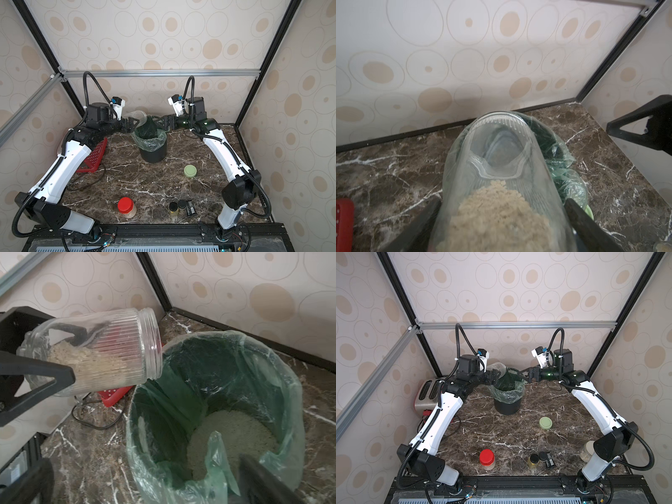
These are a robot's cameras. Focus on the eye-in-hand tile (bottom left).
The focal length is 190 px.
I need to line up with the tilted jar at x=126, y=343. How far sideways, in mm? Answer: 19 mm to the left
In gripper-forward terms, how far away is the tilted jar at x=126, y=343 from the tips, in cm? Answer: 10.8 cm
